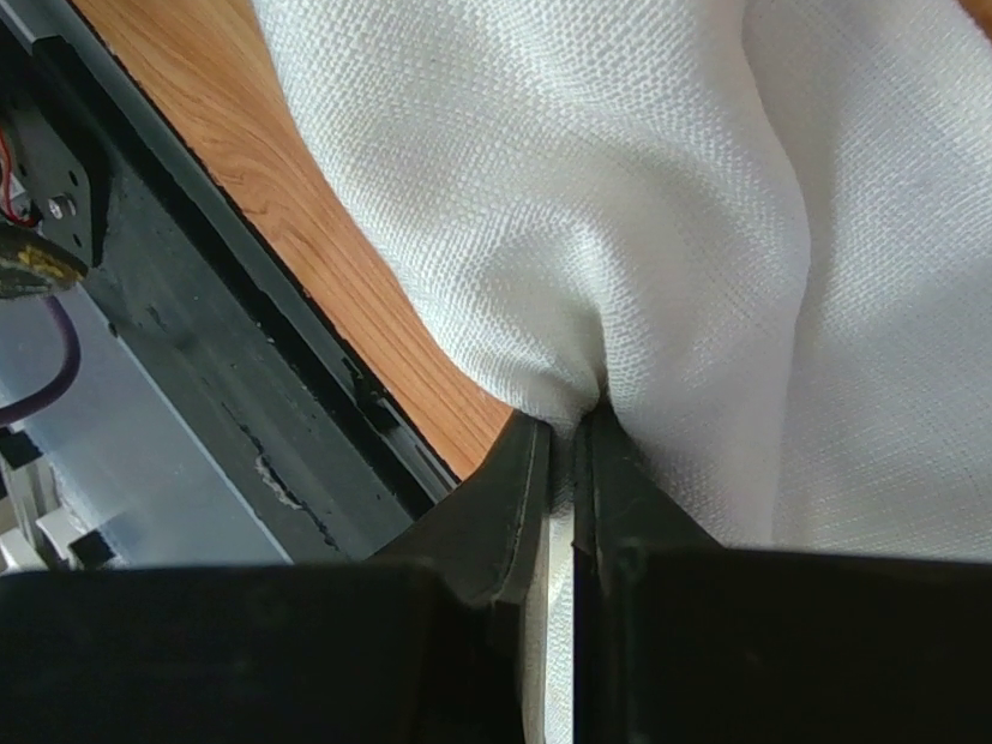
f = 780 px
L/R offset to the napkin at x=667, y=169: 1.5 centimeters to the right
